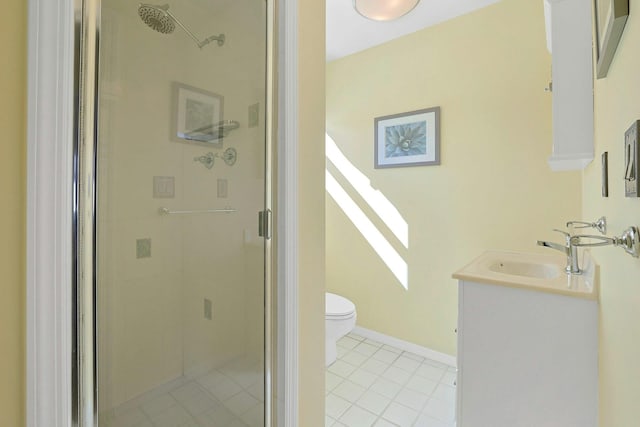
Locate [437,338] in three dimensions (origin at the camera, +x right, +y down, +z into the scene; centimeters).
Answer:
(92, 98, 229)

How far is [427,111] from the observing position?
2.32 m

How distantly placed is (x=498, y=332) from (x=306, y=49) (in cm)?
144

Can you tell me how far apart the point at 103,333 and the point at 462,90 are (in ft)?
8.16

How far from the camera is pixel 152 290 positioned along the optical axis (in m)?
1.21

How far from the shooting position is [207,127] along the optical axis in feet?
4.14

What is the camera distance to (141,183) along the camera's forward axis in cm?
106

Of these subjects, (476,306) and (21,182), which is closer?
(21,182)

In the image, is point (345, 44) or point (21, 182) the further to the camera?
point (345, 44)

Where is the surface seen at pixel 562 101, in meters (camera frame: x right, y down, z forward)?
(1.09, -0.51, 1.32)

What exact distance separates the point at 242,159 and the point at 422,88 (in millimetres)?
1791

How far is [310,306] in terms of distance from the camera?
1.09 meters

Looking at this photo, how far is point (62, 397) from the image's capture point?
1.93ft

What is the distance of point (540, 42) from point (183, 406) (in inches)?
111

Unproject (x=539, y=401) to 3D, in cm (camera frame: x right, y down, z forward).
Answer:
(92, 79, 123)

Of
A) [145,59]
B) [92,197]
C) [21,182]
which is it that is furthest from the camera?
[145,59]

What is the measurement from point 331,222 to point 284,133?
204 cm

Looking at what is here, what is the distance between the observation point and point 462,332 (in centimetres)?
140

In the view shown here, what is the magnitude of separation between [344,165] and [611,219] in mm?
2172

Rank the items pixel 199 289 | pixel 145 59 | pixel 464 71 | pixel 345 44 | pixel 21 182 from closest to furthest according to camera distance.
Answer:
1. pixel 21 182
2. pixel 145 59
3. pixel 199 289
4. pixel 464 71
5. pixel 345 44

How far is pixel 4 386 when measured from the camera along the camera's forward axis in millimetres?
530

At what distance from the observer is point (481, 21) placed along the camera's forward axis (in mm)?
2084
